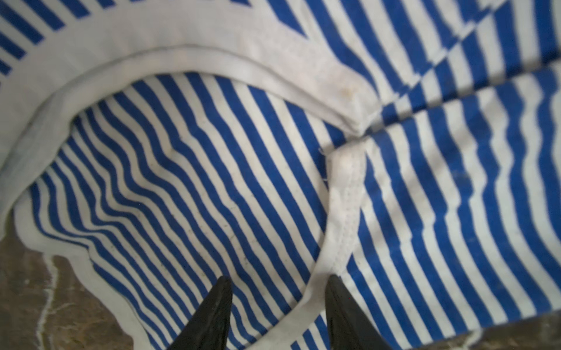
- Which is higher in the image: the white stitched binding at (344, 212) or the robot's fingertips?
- The white stitched binding at (344, 212)
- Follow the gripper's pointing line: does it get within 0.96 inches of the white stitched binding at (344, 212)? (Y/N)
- N
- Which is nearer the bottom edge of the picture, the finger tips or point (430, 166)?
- The finger tips
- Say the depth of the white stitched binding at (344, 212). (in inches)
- Approximately 3.2 inches
